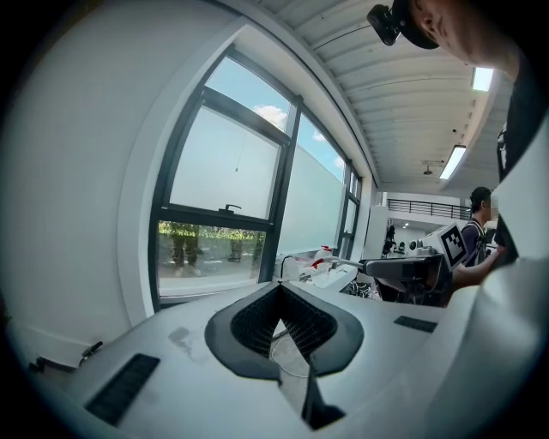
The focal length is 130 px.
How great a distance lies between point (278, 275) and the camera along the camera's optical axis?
1.187m

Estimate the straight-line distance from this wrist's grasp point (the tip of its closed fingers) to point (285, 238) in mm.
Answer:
1308

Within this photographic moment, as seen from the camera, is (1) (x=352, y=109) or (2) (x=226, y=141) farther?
(1) (x=352, y=109)

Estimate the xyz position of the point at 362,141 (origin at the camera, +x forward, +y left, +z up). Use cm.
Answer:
(184.2, -150.9, 137.1)

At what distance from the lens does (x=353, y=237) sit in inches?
120.37

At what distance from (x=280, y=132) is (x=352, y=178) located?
234.7 cm

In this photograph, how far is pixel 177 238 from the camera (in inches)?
29.36

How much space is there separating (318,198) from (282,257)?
101.9 cm

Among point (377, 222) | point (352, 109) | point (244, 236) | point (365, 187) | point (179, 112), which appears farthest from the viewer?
point (365, 187)

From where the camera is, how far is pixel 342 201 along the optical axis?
2387mm

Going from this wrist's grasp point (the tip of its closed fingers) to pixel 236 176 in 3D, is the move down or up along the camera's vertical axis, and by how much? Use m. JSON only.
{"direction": "up", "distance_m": 0.386}

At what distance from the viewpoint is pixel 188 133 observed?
62.4 centimetres

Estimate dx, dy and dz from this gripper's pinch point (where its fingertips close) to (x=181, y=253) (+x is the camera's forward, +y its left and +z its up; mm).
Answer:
(660, 671, -190)

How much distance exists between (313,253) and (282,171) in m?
1.280

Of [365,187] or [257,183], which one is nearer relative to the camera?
[257,183]

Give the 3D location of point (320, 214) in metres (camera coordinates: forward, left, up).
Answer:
(1.873, -0.649, 0.056)

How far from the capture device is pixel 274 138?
1.058 m

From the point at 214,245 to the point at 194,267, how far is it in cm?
22.6

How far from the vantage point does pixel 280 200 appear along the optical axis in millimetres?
1172

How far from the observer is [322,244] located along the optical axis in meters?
2.030

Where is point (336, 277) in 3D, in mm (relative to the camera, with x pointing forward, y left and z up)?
(1820, -935, -921)

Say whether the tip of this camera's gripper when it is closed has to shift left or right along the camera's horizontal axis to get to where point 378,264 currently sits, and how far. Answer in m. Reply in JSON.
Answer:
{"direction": "right", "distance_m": 0.147}

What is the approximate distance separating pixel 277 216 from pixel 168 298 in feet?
3.544

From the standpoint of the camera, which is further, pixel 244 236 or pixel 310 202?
pixel 310 202

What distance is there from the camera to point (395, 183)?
10.541 ft

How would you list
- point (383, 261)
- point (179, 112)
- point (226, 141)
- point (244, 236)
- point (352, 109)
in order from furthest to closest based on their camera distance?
point (352, 109) → point (244, 236) → point (226, 141) → point (179, 112) → point (383, 261)

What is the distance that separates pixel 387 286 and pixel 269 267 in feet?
3.638
